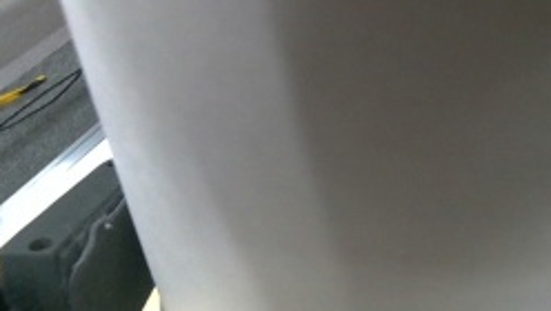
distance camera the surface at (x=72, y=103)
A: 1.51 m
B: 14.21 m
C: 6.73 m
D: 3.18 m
A

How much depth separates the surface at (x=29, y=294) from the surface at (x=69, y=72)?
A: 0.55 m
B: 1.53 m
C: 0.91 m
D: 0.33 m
B

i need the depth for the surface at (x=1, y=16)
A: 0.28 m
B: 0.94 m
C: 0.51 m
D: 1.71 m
D

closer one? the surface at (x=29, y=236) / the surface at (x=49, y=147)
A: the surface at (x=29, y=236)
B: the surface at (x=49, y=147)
A

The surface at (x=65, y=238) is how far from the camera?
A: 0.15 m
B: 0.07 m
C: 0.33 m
B

